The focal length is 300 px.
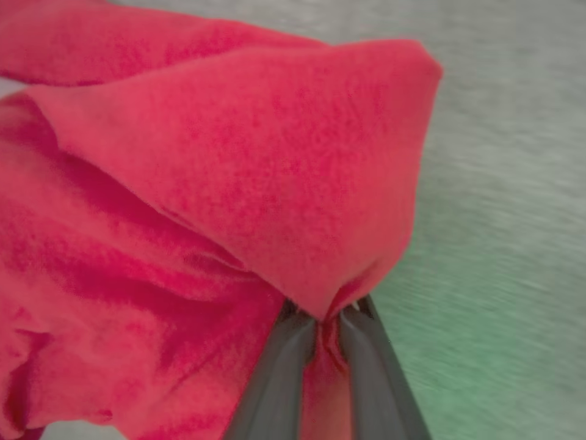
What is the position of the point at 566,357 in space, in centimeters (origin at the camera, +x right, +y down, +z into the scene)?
(9.0, 4.6, 8.9)

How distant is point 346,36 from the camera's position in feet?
0.34

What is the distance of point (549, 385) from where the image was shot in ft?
0.30

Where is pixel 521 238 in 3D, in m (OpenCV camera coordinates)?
(0.074, 0.006, 0.091)

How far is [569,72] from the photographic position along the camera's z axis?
8.6 centimetres

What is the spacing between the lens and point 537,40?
0.09 meters

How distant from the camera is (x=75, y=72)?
0.12 meters

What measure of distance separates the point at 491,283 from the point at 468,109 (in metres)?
0.06

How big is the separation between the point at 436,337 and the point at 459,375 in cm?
1.5

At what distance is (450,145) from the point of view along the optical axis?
3.75 inches

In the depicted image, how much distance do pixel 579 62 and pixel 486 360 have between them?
10.3cm

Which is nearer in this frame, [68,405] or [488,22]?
[488,22]

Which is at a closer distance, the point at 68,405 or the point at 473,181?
the point at 473,181

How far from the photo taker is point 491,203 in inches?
3.65

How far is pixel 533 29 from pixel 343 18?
6.3cm

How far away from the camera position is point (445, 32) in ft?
0.31
